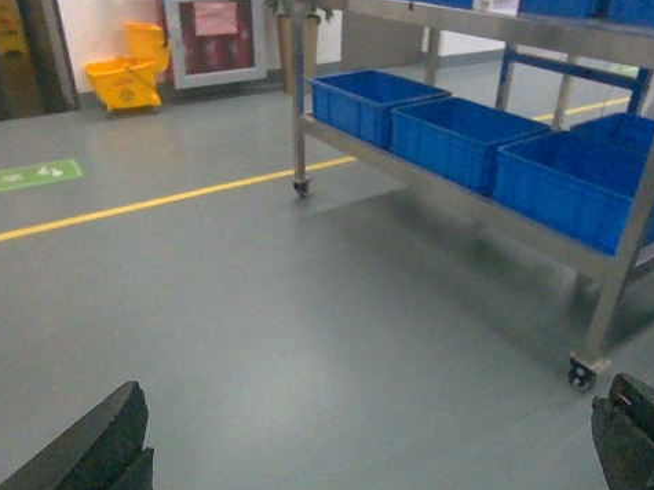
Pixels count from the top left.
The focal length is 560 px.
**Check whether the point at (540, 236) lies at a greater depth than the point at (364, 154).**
No

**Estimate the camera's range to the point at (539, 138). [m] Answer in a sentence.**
In camera coordinates, the point at (539, 138) has a depth of 1.71 m.

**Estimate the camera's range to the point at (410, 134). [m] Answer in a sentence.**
From the lens, the point at (410, 134) is about 1.87 m away.

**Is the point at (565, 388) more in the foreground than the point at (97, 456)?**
No

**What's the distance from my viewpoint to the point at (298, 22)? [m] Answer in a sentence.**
The z-distance from the camera to the point at (298, 22) is 2.21 m.

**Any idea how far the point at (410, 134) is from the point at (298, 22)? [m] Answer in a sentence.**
The direct distance between the point at (410, 134) and the point at (298, 22) works out to 0.72 m.

